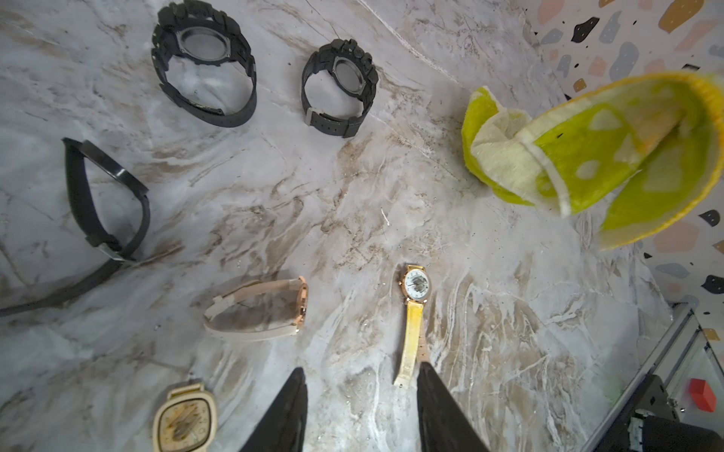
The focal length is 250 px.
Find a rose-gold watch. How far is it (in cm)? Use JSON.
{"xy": [258, 309], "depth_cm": 19.8}
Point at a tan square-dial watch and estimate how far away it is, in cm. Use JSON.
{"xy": [183, 420], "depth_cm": 16.1}
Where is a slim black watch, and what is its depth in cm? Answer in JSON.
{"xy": [105, 199], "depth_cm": 17.7}
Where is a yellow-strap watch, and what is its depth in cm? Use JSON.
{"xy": [416, 287], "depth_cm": 24.5}
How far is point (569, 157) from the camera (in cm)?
19.8
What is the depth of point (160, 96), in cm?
20.8
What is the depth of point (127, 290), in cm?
17.0
